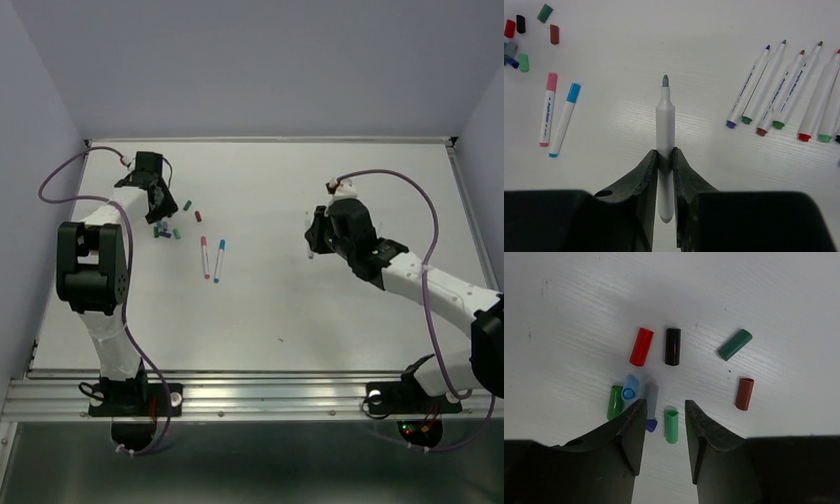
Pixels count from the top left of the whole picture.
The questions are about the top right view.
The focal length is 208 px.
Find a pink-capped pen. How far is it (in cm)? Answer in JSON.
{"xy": [545, 108], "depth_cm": 33.1}
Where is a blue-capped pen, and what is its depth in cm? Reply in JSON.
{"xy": [564, 120], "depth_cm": 32.0}
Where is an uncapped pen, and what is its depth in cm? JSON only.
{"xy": [664, 123], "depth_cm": 12.9}
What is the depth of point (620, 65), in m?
0.311
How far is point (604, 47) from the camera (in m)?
0.322
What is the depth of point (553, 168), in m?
0.323
